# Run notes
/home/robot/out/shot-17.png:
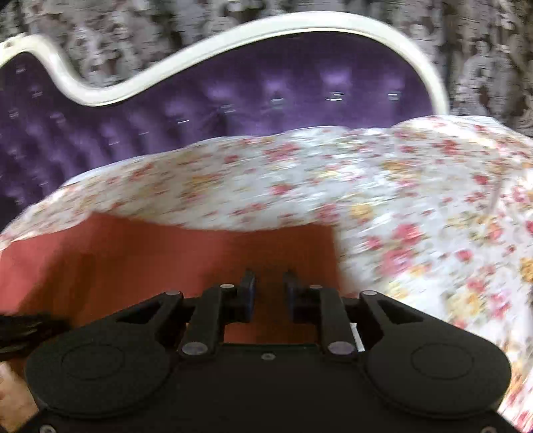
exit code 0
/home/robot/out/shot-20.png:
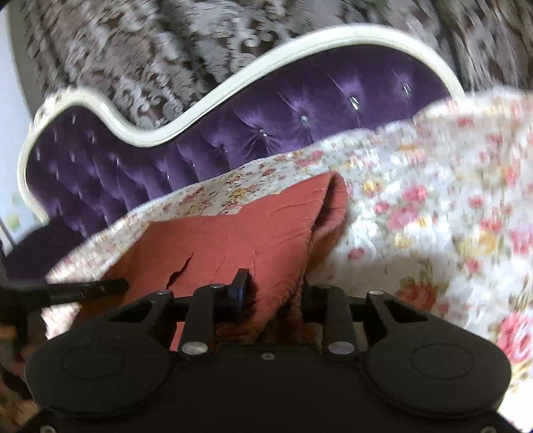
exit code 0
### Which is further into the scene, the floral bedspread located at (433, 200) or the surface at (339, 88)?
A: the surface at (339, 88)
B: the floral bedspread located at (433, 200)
A

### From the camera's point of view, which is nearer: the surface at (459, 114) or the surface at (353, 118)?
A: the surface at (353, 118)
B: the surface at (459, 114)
B

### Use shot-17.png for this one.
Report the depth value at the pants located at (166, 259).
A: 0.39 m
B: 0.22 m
B

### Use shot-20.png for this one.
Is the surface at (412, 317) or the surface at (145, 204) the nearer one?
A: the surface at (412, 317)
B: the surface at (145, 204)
A

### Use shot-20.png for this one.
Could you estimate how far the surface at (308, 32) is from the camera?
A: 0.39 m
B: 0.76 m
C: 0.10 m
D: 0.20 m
A

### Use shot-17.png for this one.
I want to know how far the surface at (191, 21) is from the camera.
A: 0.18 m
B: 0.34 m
B

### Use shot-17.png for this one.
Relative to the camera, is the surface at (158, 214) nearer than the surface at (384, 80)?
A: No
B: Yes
B

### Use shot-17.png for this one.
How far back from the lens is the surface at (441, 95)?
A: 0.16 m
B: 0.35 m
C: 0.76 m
B

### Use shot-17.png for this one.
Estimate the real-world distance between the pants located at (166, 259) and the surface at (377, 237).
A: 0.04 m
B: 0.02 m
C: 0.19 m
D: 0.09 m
C

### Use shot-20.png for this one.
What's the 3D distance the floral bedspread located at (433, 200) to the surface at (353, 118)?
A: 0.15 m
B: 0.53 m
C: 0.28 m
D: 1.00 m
C

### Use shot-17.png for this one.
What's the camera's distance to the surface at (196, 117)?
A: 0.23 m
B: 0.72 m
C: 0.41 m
C

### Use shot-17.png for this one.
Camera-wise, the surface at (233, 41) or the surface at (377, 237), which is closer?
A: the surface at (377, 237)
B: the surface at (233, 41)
A

